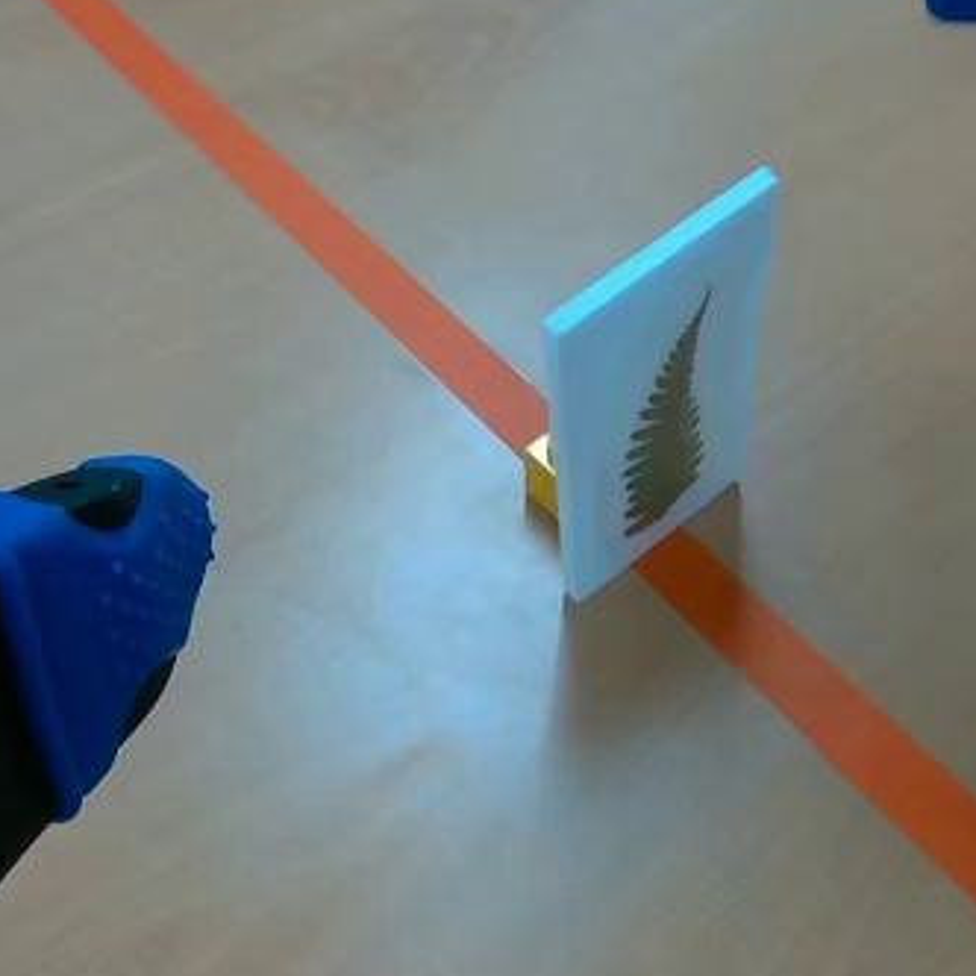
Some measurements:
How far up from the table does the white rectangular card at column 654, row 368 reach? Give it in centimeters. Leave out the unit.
9.6
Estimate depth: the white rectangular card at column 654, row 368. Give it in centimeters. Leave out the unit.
26.0
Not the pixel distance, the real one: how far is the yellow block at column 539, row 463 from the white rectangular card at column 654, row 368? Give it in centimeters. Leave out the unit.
6.1
